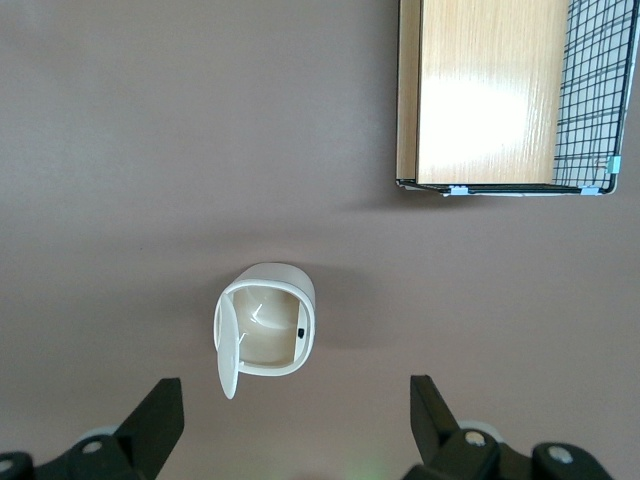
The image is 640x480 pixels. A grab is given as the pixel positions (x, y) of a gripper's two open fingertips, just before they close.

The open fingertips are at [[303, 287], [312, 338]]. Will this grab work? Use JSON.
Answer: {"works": false, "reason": "too_narrow"}

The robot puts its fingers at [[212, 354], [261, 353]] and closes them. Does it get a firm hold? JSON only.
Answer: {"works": true}

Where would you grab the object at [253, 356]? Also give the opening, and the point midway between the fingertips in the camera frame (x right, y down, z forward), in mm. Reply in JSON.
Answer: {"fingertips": [[215, 373], [252, 378]], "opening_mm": 43, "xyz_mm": [-104, 156, 443]}

